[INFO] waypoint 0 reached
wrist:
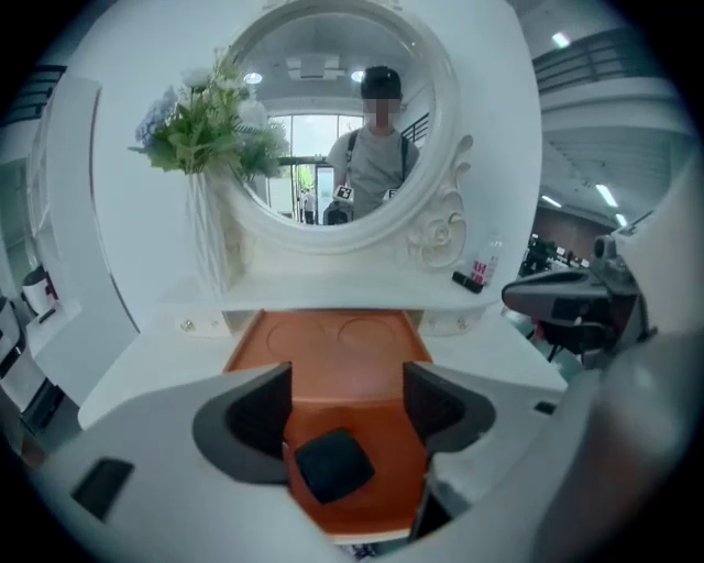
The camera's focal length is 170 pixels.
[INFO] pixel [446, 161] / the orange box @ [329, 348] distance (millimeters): 398
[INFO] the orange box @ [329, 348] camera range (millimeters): 206
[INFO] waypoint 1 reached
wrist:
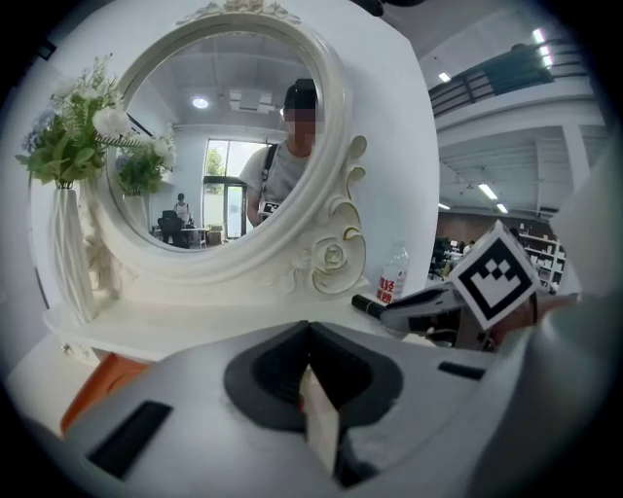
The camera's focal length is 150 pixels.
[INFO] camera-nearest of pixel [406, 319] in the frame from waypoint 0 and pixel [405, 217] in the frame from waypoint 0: pixel [406, 319] in the frame from waypoint 0
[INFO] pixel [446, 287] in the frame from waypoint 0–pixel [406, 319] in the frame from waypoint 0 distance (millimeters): 149
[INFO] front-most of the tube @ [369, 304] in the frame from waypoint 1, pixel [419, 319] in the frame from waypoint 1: pixel [419, 319] in the frame from waypoint 1
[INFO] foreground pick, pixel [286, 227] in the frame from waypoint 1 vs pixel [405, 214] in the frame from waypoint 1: pixel [286, 227] in the frame from waypoint 1
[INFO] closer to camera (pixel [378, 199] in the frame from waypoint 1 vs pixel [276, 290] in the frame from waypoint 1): pixel [276, 290] in the frame from waypoint 1
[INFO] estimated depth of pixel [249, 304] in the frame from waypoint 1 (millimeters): 242
